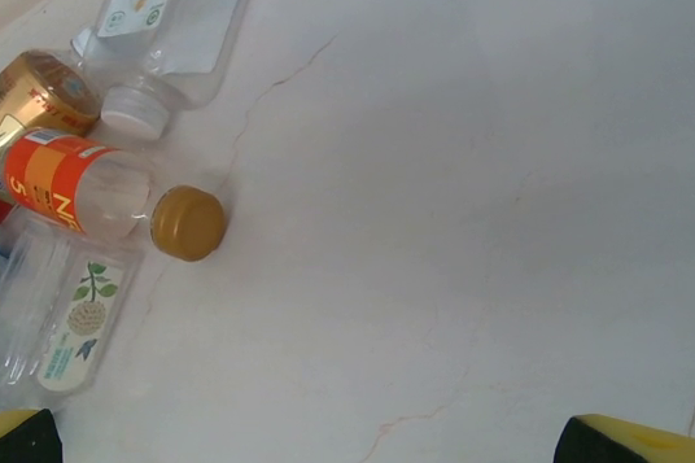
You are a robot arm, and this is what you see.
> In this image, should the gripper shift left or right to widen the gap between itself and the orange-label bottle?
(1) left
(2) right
2
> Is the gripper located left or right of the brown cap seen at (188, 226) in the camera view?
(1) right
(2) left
1
